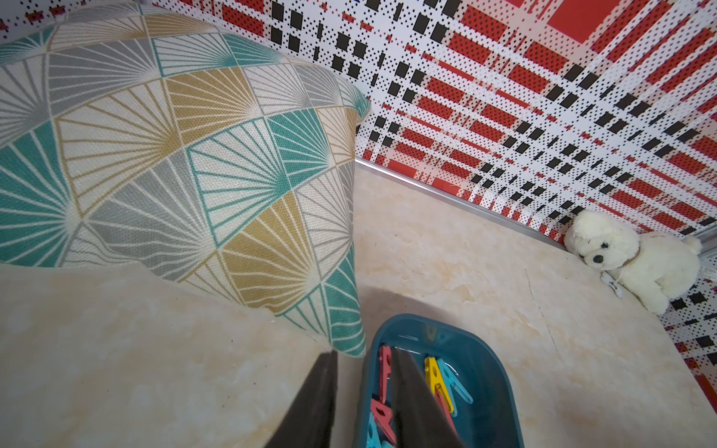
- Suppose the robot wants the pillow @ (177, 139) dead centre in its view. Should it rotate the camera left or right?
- Left.
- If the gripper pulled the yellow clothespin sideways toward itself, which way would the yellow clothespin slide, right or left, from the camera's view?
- Left.
